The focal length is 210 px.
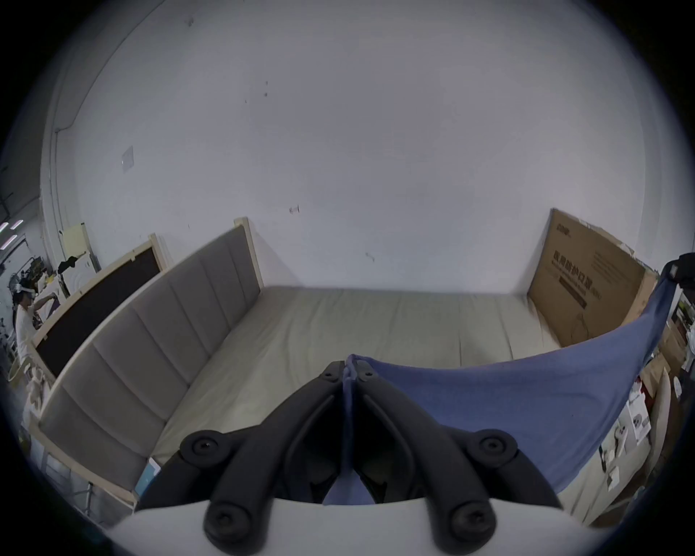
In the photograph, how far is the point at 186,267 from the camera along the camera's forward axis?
1.838 feet

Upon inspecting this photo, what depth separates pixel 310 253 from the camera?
0.97 metres

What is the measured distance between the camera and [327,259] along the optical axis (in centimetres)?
97.1

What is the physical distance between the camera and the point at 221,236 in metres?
0.74

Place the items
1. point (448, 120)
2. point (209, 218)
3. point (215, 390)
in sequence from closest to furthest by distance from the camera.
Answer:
point (215, 390) < point (448, 120) < point (209, 218)

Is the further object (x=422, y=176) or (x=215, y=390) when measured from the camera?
(x=422, y=176)

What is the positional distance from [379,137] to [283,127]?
0.40m

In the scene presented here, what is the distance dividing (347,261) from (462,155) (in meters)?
0.69

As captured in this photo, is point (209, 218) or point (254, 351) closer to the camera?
point (254, 351)

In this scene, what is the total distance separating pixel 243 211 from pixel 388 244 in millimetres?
709

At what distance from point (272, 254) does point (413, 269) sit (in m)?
0.70

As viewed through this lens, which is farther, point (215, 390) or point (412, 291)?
point (412, 291)

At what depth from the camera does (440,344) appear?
26.39 inches

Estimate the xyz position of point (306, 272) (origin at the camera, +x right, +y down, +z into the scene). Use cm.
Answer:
(-21.1, -3.3, 102.4)

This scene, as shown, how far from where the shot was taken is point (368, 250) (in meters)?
0.92

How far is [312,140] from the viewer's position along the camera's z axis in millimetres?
699

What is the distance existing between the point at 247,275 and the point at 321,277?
36.7 centimetres

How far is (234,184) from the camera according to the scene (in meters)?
0.82

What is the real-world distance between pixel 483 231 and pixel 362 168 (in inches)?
23.38

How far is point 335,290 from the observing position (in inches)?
39.80

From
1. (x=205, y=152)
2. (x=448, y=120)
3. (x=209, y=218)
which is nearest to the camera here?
(x=448, y=120)

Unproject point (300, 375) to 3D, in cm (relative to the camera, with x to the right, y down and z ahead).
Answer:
(-14.9, 30.6, 59.3)

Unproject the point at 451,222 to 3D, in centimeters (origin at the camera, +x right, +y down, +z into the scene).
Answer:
(44.4, -24.2, 79.5)
